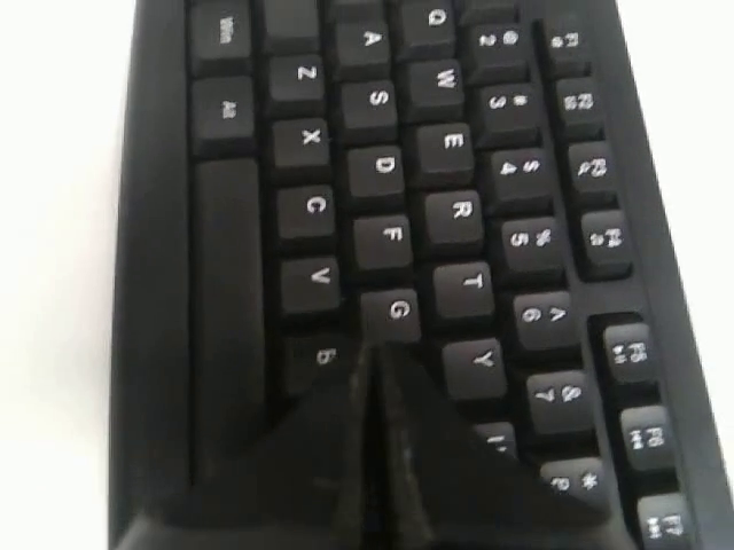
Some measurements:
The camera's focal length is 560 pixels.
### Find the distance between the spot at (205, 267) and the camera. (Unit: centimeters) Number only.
14.4

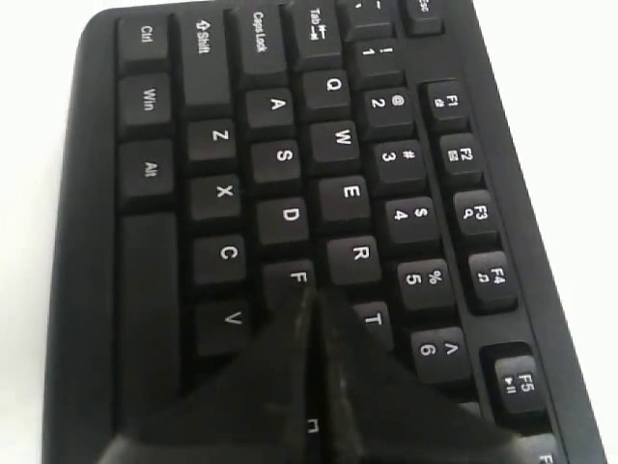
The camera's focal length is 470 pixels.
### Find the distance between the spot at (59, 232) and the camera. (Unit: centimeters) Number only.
14.5

